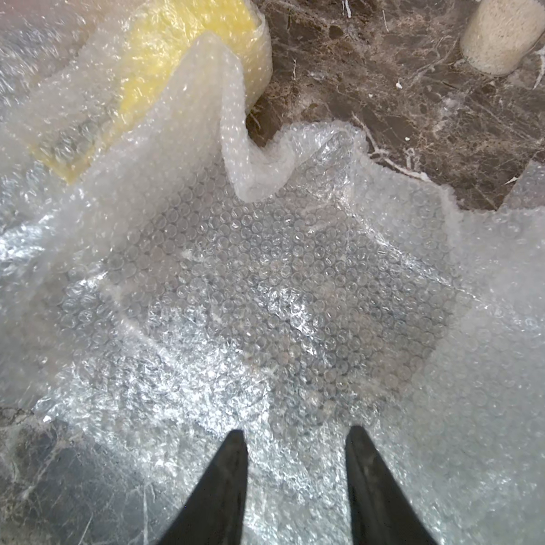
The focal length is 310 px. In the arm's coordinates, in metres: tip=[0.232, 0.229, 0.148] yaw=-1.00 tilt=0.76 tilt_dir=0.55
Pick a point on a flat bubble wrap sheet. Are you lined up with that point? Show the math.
Flat bubble wrap sheet: at (285, 283)
Going straight down, the gripper lands at: (291, 402)
Gap right in the picture ≈ -0.005 m
Gap up in the picture ≈ 0.084 m
Picture right, in the arm's axes = (cos(yaw), sin(yaw)) = (cos(-1.00), sin(-1.00)) = (0.540, -0.841)
Picture up, in the arm's axes = (-sin(yaw), cos(yaw)) = (0.841, 0.540)
Move = gap right × picture right + gap up × picture up = -0.005 × (0.540, -0.841) + 0.084 × (0.841, 0.540) = (0.068, 0.050) m
Goal = tip + move = (0.232, 0.229) + (0.068, 0.050) = (0.300, 0.279) m
Distance to move = √(0.068² + 0.050²) = 0.084 m
Lined up (within 0.02 m)? 0.084 ≥ 0.02, so no
